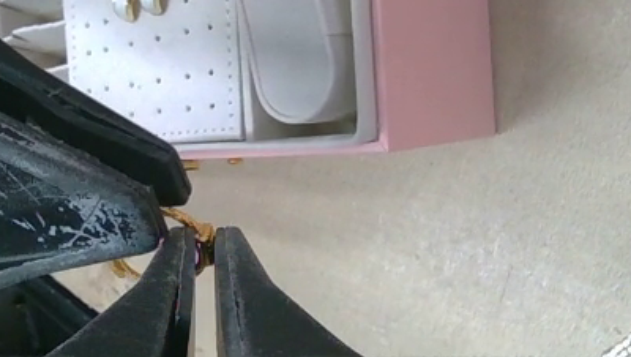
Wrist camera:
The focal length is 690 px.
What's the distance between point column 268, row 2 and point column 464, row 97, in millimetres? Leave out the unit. 77
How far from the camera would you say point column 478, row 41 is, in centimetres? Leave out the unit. 25.5
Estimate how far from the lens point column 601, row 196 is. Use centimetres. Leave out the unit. 24.9
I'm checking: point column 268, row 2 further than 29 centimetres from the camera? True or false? False.
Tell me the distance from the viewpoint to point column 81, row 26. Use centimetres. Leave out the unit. 28.8
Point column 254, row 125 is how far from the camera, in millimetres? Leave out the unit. 234
